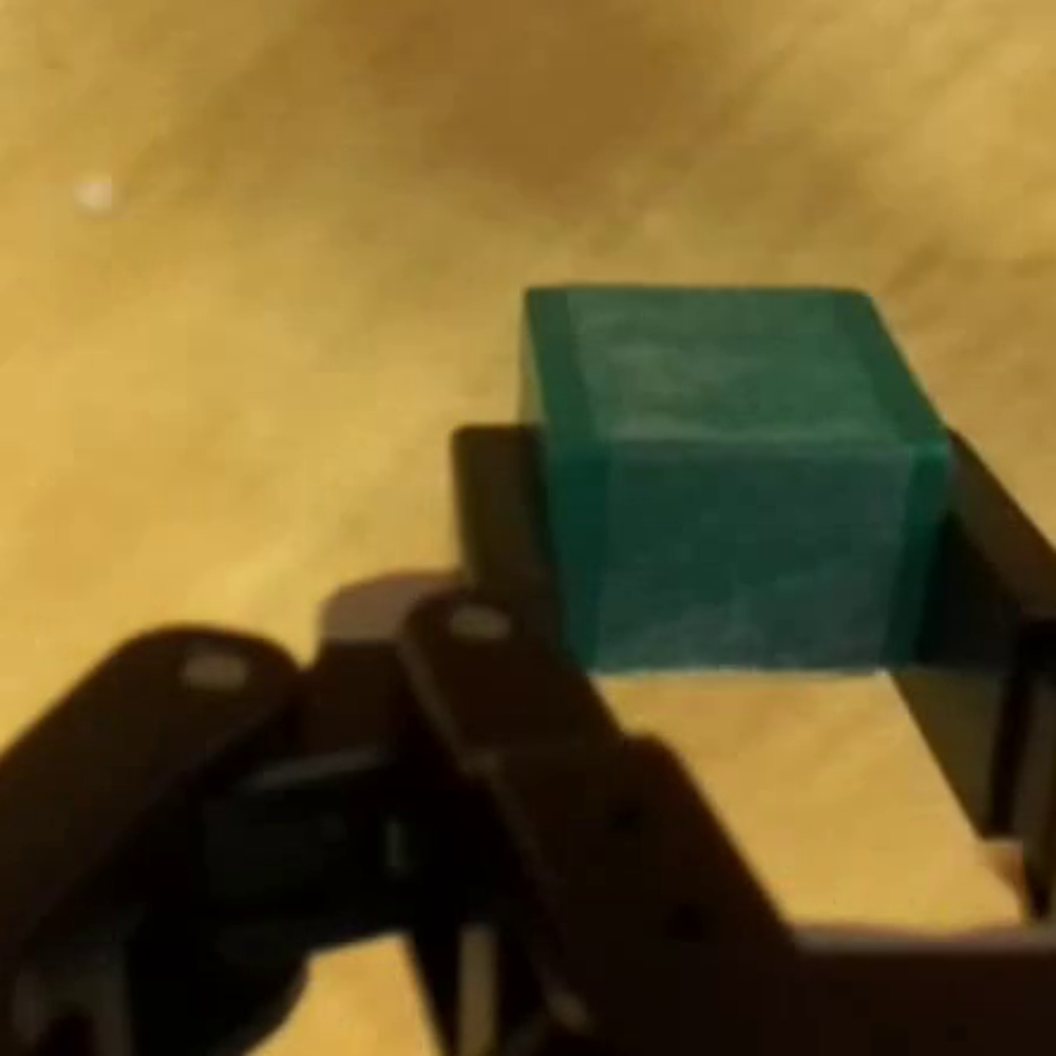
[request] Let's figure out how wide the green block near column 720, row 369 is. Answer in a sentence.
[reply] The breadth of the green block near column 720, row 369 is about 0.035 m.
